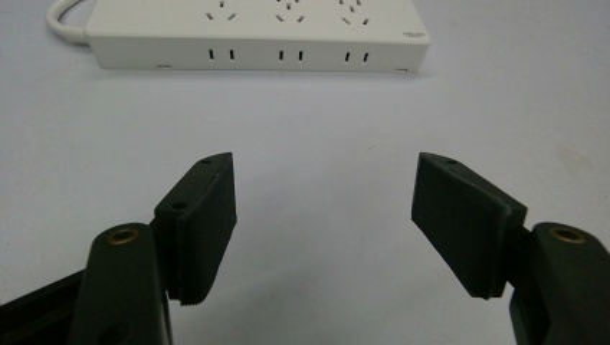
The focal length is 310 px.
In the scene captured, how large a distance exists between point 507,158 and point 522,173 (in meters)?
0.012

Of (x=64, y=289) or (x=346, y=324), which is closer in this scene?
(x=64, y=289)

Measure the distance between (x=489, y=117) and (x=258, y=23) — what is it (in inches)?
6.38

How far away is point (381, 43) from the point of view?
7.88 inches

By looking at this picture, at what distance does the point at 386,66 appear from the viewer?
21.5 cm

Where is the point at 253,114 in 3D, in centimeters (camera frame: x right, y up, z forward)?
(-3.1, 3.5, 18.7)

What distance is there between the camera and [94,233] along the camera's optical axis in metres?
0.140

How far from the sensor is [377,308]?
0.445 ft

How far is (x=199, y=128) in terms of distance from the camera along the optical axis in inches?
6.98

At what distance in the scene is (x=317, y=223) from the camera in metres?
0.154

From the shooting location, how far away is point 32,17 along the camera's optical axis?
0.700 feet

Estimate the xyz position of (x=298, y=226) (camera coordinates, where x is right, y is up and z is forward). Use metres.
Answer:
(-0.003, -0.026, 0.152)

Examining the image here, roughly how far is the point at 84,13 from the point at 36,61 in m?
0.053

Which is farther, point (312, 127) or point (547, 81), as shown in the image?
point (547, 81)

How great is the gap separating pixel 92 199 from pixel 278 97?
0.376 feet

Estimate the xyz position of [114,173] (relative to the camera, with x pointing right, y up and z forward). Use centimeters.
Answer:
(-9.7, 0.0, 15.7)

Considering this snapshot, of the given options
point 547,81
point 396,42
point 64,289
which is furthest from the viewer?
point 547,81

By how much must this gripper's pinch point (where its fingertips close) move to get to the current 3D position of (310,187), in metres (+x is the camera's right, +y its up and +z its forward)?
(-0.007, -0.006, 0.053)

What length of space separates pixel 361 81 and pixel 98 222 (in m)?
0.173

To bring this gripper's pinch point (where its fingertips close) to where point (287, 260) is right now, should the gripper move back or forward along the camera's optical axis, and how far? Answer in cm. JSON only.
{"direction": "forward", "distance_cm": 3.1}

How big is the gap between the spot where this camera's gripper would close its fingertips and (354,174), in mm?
62

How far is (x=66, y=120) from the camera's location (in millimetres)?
171

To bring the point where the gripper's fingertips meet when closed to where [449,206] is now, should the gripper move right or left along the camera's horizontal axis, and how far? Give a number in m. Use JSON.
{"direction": "right", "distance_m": 0.031}

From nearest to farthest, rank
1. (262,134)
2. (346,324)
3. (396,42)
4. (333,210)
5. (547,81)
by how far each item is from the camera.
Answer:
(346,324) < (333,210) < (262,134) < (396,42) < (547,81)

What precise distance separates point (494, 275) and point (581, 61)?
273 mm

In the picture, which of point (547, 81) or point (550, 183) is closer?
point (550, 183)

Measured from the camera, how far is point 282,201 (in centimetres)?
15.8
